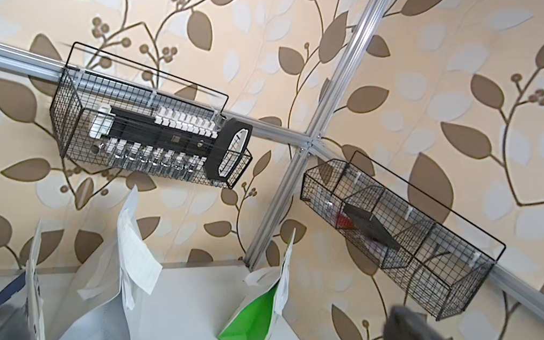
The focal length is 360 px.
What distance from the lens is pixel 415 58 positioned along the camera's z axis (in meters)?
0.94

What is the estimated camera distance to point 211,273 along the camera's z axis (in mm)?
1032

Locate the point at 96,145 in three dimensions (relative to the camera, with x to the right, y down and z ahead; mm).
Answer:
(-281, -35, 533)

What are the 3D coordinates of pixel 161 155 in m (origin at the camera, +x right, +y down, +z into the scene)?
(-0.196, -0.024, 0.613)

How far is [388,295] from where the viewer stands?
0.95m

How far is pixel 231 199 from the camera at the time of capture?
1.04 m

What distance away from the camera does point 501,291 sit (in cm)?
81.6

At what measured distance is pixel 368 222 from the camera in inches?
32.48

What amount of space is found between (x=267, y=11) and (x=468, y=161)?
20.65 inches

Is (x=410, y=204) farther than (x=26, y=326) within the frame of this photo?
Yes

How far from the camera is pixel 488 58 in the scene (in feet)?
2.77

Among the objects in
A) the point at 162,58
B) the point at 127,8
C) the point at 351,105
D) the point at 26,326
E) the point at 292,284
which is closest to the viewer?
the point at 26,326

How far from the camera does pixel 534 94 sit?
31.18 inches

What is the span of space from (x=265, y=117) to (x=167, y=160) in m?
0.39

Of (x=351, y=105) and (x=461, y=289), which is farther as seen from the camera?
(x=351, y=105)

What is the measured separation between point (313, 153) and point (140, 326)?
618 millimetres

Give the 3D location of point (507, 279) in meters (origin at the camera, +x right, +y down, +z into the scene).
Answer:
(0.417, 0.179, 0.786)

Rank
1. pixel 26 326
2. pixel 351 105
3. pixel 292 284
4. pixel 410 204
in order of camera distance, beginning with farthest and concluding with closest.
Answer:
pixel 292 284 → pixel 351 105 → pixel 410 204 → pixel 26 326

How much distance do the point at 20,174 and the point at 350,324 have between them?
83.8 centimetres

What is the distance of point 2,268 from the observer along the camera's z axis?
68.3 centimetres

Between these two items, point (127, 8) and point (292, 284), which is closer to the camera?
point (127, 8)

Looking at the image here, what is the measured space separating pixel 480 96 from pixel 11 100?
93.6 cm

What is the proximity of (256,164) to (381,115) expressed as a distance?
1.135ft
